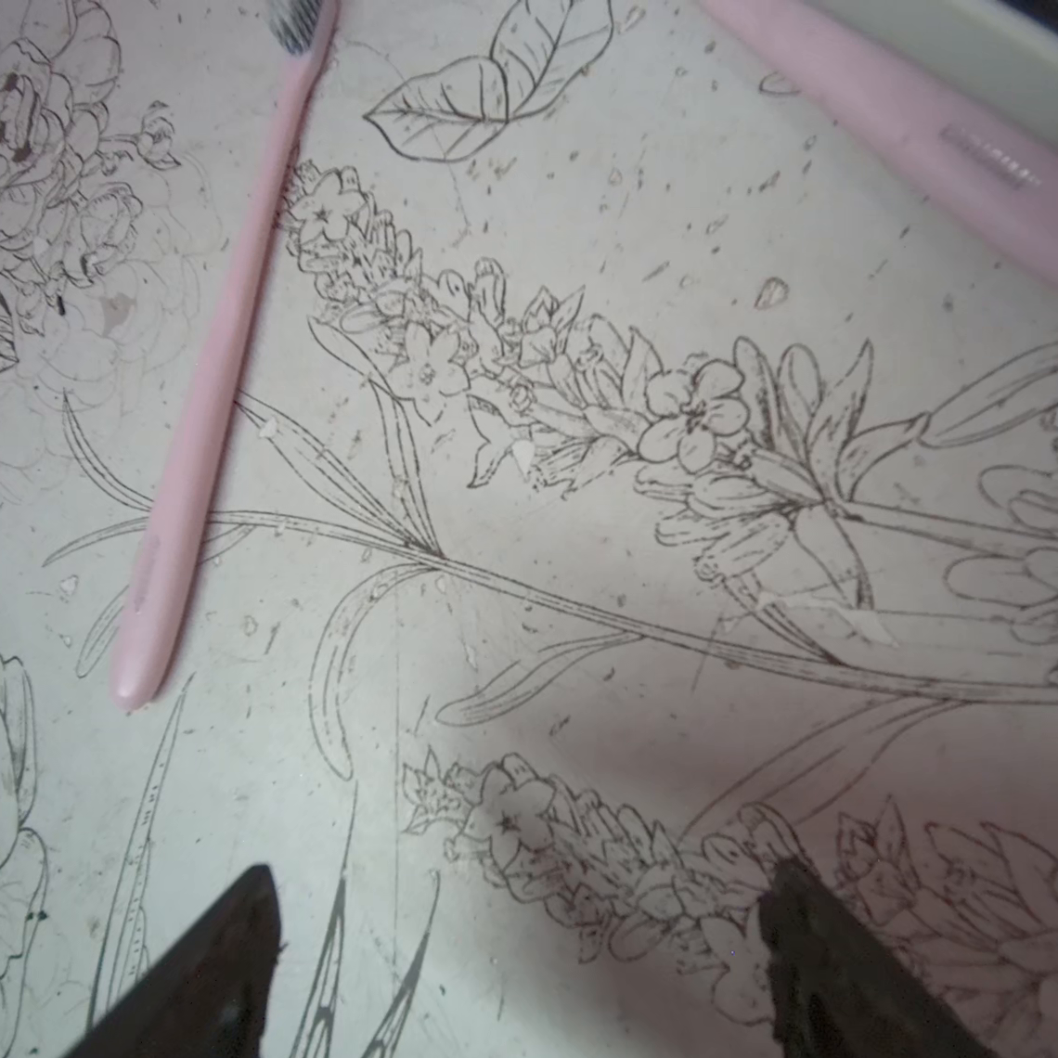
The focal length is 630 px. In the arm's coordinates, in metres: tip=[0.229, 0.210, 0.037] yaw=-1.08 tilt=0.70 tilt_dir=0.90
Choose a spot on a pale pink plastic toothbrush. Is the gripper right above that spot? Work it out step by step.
Pale pink plastic toothbrush: at (1052, 218)
Going straight down, the gripper lands at: (573, 849)
Offset right in the picture ≈ 0.088 m
Offset up in the picture ≈ 0.105 m
Picture right, in the arm's axes = (cos(yaw), sin(yaw)) = (cos(-1.08), sin(-1.08)) = (0.471, -0.882)
Picture up, in the arm's axes = (-sin(yaw), cos(yaw)) = (0.882, 0.471)
Move = offset right × picture right + offset up × picture up = 0.088 × (0.471, -0.882) + 0.105 × (0.882, 0.471) = (0.134, -0.028) m
New position = tip + move = (0.229, 0.210) + (0.134, -0.028) = (0.363, 0.182) m
Distance to move = √(0.134² + (-0.028)²) = 0.137 m
Lined up (within 0.02 m)? 0.137 ≥ 0.02, so no
